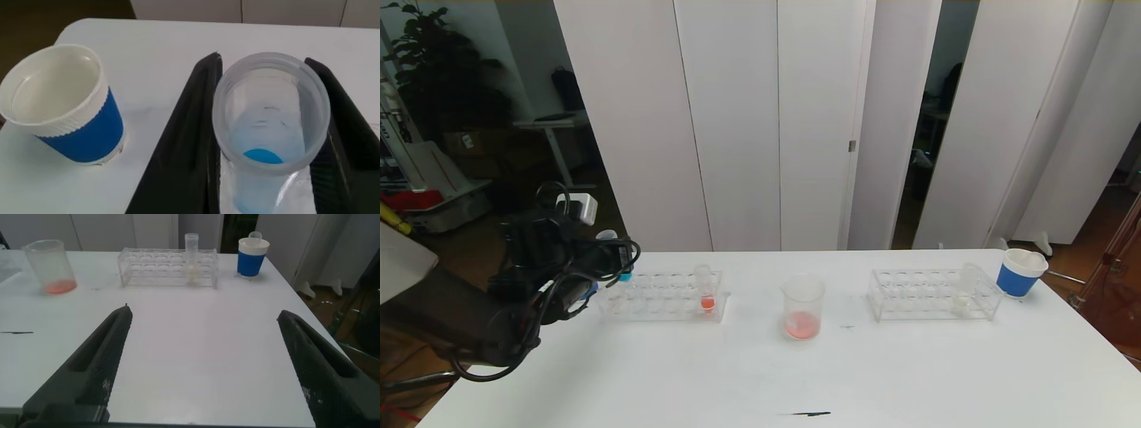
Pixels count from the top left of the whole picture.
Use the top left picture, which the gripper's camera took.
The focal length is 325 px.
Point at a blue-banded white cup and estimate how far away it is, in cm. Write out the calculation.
Position in the image: (64, 105)
Edges: (16, 64), (123, 132)
Span in pixels = √((123 − 16)² + (132 − 64)²) = 127 px
Actual span ≈ 10.4 cm
Depth = focal length × actual span / span in pixels = 325 × 10.4 / 127 = 26.6 cm
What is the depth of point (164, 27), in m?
0.40
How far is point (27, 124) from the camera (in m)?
0.22
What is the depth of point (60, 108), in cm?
24.8
